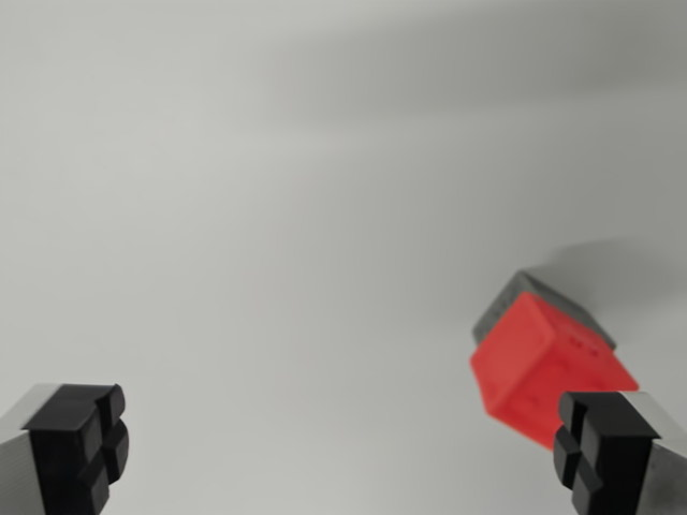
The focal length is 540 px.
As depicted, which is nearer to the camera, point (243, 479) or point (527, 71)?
point (527, 71)

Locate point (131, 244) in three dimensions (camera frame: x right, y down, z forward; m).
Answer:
(-0.148, -0.010, 0.368)

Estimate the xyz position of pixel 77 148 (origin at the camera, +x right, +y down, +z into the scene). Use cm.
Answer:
(-17.3, -7.0, 34.7)

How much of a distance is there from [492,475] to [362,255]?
0.677 ft

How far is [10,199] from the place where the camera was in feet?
1.178

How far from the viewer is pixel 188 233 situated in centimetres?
36.4

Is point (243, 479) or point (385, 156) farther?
point (243, 479)

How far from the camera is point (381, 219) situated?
1.169 ft

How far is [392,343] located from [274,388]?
9.5 centimetres

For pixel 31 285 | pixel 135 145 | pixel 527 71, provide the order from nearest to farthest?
pixel 527 71 → pixel 135 145 → pixel 31 285

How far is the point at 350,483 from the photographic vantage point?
16.97 inches

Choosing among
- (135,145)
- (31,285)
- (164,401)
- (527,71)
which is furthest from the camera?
(164,401)

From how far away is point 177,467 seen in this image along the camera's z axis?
0.431 m

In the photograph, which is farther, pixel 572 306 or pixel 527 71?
pixel 572 306

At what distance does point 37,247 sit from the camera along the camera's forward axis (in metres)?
0.370

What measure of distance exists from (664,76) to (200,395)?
373 millimetres

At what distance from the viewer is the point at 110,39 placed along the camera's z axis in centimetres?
32.4

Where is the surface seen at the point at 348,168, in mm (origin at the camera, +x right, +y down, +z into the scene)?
(-2, -58, 346)

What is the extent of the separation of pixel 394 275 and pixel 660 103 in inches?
7.53

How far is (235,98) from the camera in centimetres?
33.3

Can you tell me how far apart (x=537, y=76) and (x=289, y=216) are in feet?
0.570

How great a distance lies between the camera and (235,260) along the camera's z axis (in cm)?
36.9

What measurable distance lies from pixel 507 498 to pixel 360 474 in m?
0.117
